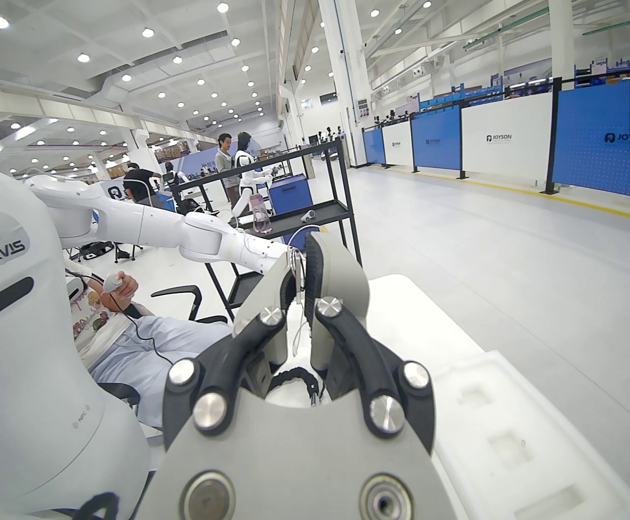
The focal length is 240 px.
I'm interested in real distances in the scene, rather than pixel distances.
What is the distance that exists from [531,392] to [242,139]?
3.700 metres

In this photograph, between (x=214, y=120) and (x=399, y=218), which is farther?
(x=214, y=120)

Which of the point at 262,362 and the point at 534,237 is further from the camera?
the point at 534,237

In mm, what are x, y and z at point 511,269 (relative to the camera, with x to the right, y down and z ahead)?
(1432, 159, 1546)

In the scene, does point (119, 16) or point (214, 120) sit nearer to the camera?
point (119, 16)

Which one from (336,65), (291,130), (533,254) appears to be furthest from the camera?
(291,130)

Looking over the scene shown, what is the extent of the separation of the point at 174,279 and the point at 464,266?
2869 mm

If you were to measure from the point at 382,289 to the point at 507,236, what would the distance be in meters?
1.901

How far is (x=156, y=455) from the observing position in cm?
71.4

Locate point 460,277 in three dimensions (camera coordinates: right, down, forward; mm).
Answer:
(1094, 221, 1620)

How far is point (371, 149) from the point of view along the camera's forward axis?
597.2 centimetres

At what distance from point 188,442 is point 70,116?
22.473 feet

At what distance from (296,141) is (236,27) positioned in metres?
2.617

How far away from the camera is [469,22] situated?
4256mm

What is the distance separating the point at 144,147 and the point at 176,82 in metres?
1.816

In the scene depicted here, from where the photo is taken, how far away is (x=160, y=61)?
4528 millimetres

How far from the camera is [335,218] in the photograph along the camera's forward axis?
116.6cm

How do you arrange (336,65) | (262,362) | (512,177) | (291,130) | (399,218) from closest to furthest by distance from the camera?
1. (262,362)
2. (399,218)
3. (512,177)
4. (336,65)
5. (291,130)

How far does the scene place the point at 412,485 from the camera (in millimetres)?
46

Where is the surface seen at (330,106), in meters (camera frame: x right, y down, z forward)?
(0.622, -3.702, 6.098)

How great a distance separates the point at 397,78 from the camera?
5.670 m

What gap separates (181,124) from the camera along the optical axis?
640.1 cm

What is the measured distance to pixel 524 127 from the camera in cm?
261.3
